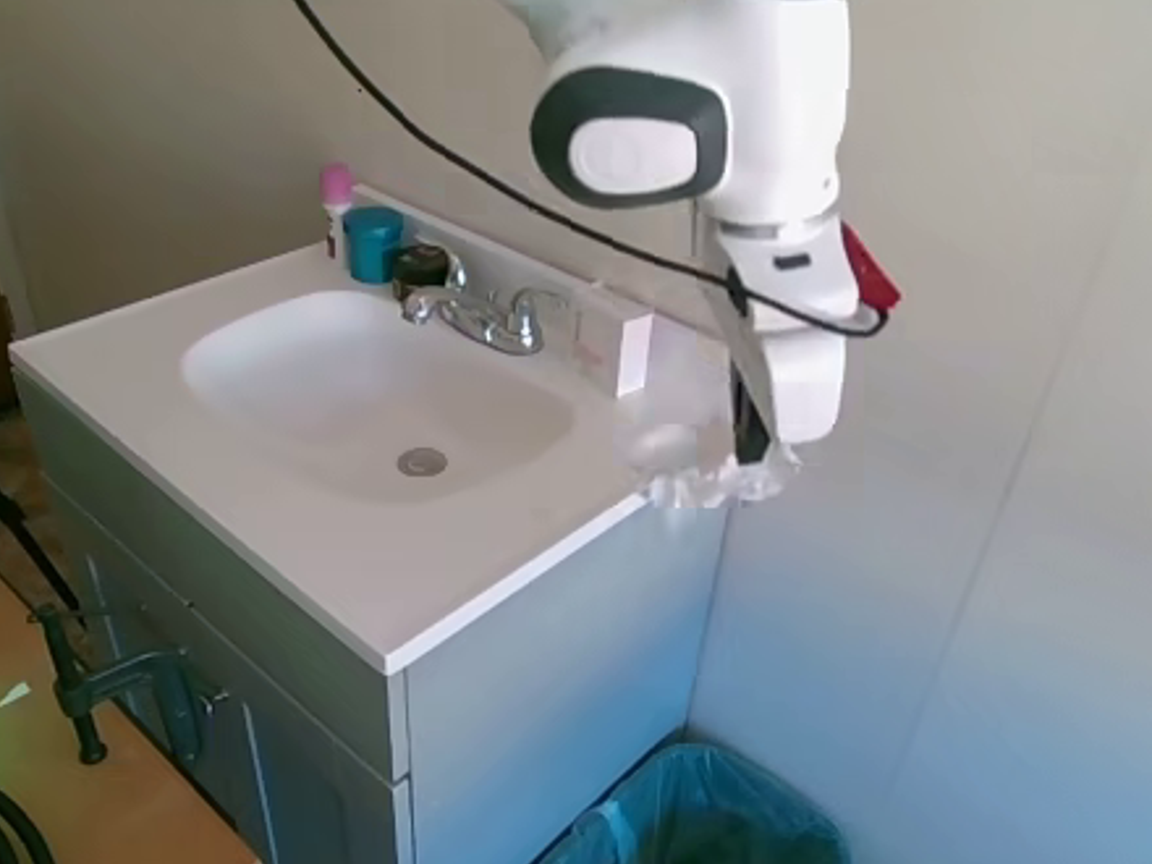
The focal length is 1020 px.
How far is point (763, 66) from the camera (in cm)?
52.4
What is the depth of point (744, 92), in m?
0.535
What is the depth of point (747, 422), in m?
0.709
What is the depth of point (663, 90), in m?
0.527
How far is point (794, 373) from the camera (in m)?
0.582
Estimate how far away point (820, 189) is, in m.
0.576
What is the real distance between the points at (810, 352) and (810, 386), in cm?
2.1
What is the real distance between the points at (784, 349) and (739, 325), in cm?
7.8
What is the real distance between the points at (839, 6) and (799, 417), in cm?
22.0
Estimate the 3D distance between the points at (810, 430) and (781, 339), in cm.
6.3
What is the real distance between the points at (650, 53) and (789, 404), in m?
0.209
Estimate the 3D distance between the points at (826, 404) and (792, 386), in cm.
2.6
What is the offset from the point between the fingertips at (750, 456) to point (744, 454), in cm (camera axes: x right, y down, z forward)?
-0.7, -0.2, -1.4
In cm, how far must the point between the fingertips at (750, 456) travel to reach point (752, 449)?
1.9
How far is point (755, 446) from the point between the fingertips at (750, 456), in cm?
2.1
